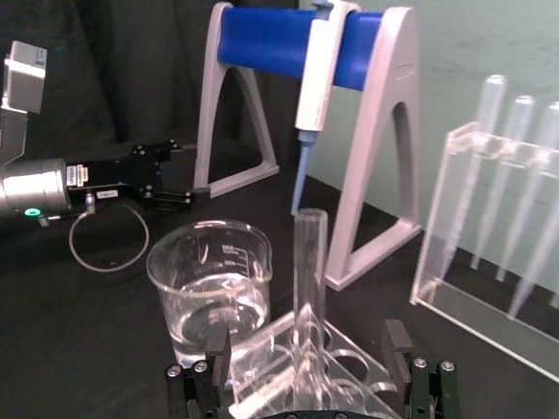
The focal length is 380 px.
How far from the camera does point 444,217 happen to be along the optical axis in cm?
35.1

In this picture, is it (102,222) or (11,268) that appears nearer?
(11,268)

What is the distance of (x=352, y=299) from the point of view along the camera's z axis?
1.357 feet

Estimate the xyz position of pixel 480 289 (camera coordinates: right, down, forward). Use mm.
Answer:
(221, 88, 413)

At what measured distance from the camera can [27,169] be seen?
1.230ft

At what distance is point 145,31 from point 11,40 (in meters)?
0.235

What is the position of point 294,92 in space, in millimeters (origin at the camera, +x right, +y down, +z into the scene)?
(40, -315, 1015)

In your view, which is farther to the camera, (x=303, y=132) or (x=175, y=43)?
(x=175, y=43)

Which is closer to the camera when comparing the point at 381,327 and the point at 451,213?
the point at 451,213

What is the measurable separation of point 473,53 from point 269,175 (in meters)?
0.421

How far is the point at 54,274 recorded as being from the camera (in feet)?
1.486

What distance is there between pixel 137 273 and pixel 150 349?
0.120m

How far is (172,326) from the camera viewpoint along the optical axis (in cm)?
28.5

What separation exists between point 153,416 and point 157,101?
70.3cm

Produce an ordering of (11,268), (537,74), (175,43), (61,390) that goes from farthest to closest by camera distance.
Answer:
(175,43) > (537,74) > (11,268) > (61,390)

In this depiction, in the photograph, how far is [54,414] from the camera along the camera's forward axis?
1.005 feet

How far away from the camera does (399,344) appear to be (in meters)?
0.145

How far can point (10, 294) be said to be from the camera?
0.425m

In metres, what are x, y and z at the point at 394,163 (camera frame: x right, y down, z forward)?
(0.273, -0.110, 0.895)

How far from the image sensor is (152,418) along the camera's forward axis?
11.93 inches

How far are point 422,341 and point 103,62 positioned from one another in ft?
2.474

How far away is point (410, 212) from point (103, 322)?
1.256ft

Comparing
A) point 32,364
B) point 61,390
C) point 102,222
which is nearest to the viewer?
point 61,390
